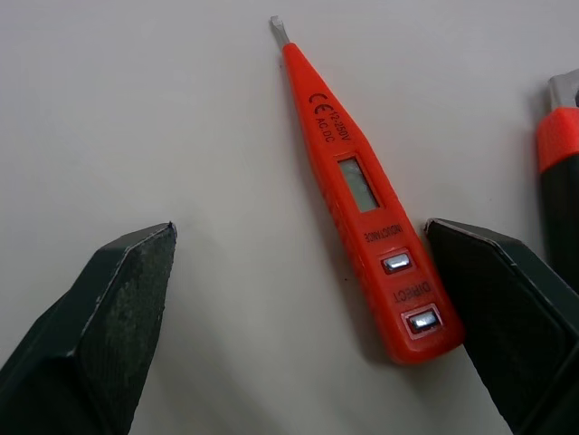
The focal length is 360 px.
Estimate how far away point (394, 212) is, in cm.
9.2
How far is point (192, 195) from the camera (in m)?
0.109
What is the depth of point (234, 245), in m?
0.102
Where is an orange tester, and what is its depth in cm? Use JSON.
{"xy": [419, 322], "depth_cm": 8.1}
